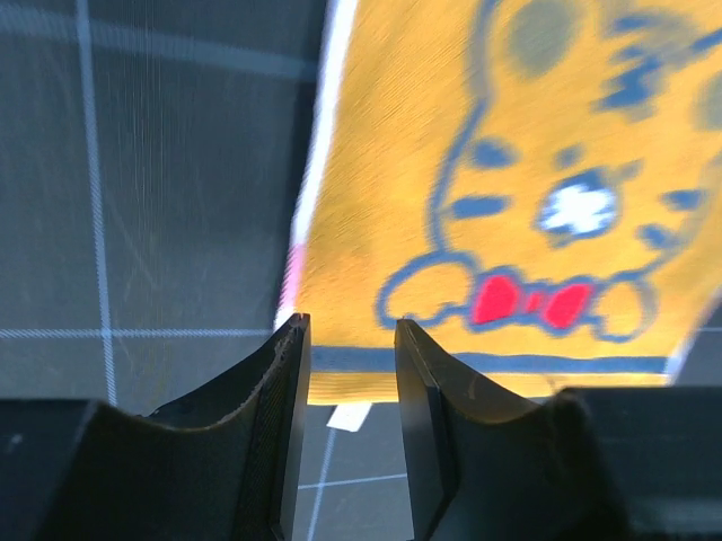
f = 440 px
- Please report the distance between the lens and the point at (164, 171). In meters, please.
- 0.155 m
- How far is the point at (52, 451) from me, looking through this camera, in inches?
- 1.2 in
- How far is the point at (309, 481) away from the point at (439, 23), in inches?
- 9.3 in
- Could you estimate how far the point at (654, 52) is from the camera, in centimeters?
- 17.5 cm
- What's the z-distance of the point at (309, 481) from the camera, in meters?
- 0.252 m
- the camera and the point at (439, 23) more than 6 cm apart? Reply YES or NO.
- YES
